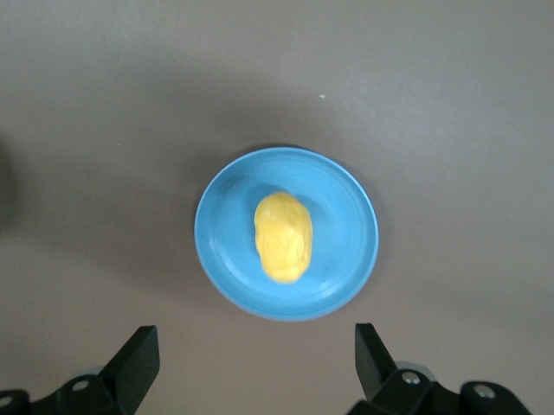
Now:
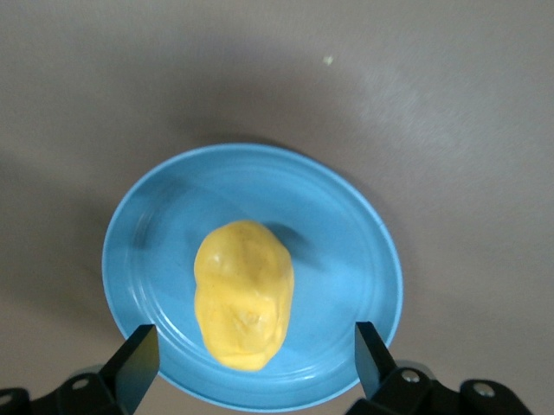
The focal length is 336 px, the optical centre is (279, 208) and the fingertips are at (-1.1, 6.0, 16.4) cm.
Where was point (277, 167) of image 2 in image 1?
[298, 160]
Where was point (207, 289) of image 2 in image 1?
[263, 230]
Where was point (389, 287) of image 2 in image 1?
[370, 229]
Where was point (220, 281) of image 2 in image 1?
[270, 225]
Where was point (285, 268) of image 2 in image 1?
[306, 218]
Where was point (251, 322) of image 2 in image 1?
[290, 247]
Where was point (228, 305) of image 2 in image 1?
[276, 238]
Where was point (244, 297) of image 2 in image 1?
[285, 232]
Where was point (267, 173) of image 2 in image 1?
[292, 164]
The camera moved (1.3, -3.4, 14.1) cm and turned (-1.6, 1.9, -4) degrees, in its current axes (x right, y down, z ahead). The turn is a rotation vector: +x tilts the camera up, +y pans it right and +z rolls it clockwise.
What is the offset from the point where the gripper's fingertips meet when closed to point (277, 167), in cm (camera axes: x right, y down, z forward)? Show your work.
Same point in image 1: (298, 160)
Lens distortion: small, but the shift is too small to rely on once the turn is undone
Depth ~ 20.1 cm
Right of the camera = (x - centre x) * depth / focal length = (277 - 279) * 20.1 / 336 = -0.1 cm
Down from the camera = (y - centre y) * depth / focal length = (167 - 208) * 20.1 / 336 = -2.5 cm
Offset = (right, down, depth) - fingertips = (-0.1, -2.5, 20.1) - (-1.1, 6.0, 16.4) = (1.0, -8.5, 3.7) cm
Would the fingertips close on that exact spot? no
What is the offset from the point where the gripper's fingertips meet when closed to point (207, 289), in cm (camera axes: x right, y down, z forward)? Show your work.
Same point in image 1: (263, 230)
Lens distortion: small
Corrected for the turn = (263, 230) rotated by (1.6, -1.9, 4) degrees = (251, 219)
Disparity in y = 219 - 289 = -70 px
Pixels from centre = 219 - 208 = 11 px
Depth = (focal length * move down - pixels from centre * move ahead) / disparity = (336 * (-3.4) - 11 * 14.1) / (-70) = (-1142.4 - 155.1) / (-70) = -1297.5 / (-70) = 18.5 cm
Right of the camera = (x - centre x) * depth / focal length = (207 - 279) * 18.5 / 336 = -4.0 cm
Down from the camera = (y - centre y) * depth / focal length = (289 - 208) * 18.5 / 336 = 4.5 cm
Offset = (right, down, depth) - fingertips = (-4.0, 4.5, 18.5) - (-1.1, 6.0, 16.4) = (-2.9, -1.5, 2.1) cm
Would the fingertips close on that exact spot? no
